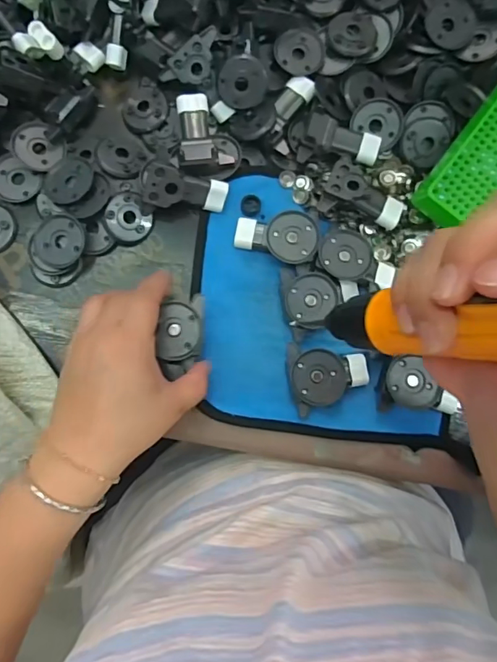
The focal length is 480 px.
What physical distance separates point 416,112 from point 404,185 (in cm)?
6.2

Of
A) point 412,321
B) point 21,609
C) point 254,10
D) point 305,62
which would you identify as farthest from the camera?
point 305,62

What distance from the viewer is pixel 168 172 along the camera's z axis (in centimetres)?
35.6

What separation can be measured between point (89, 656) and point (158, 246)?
277mm

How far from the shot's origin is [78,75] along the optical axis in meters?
0.376

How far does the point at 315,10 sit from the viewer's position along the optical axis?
390 mm

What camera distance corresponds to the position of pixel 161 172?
355 millimetres

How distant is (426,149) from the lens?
1.330 ft

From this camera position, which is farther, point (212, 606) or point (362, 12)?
point (362, 12)

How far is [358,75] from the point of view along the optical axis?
1.304 ft

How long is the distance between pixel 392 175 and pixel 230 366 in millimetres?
209

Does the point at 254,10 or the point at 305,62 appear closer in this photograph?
the point at 254,10

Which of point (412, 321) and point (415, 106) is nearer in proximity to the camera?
point (412, 321)

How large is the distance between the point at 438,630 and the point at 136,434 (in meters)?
0.191

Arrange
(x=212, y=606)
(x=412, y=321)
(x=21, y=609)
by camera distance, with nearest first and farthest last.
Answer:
1. (x=412, y=321)
2. (x=212, y=606)
3. (x=21, y=609)

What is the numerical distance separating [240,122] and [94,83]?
132mm

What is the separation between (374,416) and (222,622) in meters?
0.195

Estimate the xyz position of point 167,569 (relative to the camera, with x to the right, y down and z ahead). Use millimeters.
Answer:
(-53, 151, 311)

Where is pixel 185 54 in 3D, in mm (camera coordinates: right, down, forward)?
(-52, -225, 368)

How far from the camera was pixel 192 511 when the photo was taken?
1.217ft

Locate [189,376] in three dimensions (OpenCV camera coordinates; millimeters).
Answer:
(-43, 31, 337)

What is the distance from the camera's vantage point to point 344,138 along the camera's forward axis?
0.390m

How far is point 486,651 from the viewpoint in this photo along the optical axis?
25.2 centimetres
